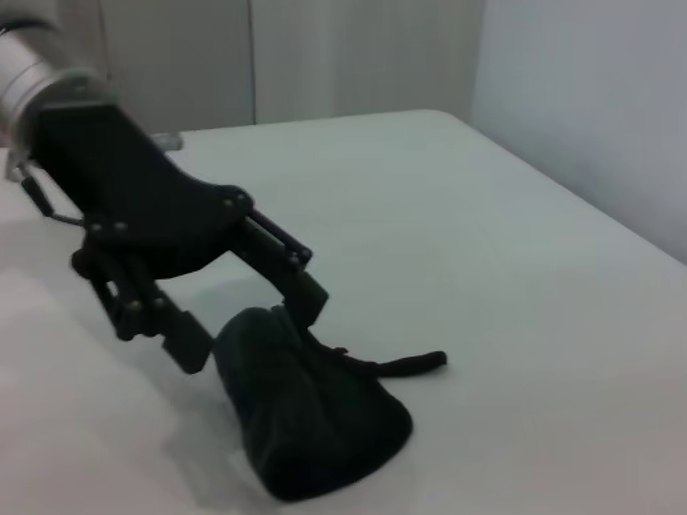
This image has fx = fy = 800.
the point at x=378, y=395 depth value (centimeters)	42.8
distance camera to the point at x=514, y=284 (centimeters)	55.7
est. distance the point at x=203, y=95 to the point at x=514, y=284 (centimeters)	150.8
